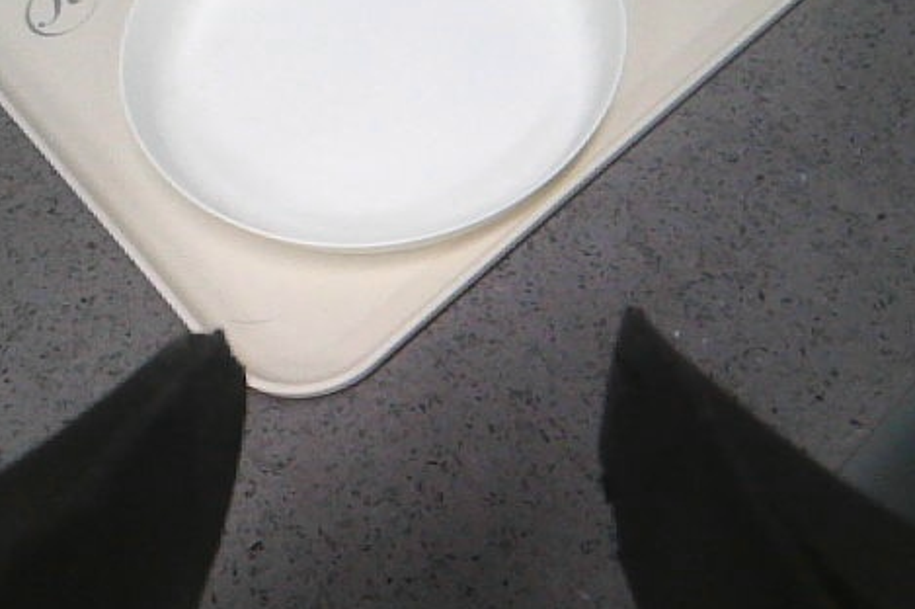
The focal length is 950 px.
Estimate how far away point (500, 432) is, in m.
0.29
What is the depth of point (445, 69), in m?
0.36
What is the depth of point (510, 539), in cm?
27.0
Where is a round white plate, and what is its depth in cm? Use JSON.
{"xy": [375, 49], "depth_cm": 36.5}
